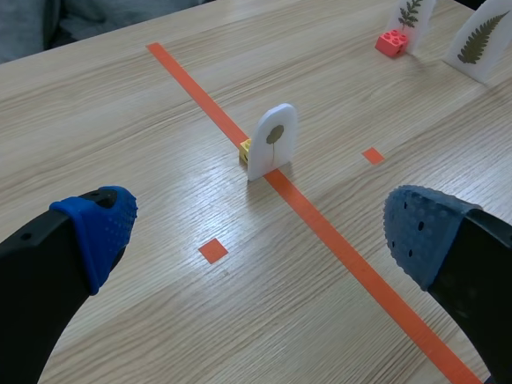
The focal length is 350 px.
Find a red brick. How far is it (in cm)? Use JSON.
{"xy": [393, 43], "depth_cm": 48.0}
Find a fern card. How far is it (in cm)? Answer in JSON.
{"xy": [481, 36], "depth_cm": 43.4}
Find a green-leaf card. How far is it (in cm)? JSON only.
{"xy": [412, 11], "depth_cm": 46.1}
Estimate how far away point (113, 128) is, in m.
0.394
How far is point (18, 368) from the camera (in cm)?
7.2
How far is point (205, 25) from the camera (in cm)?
51.3
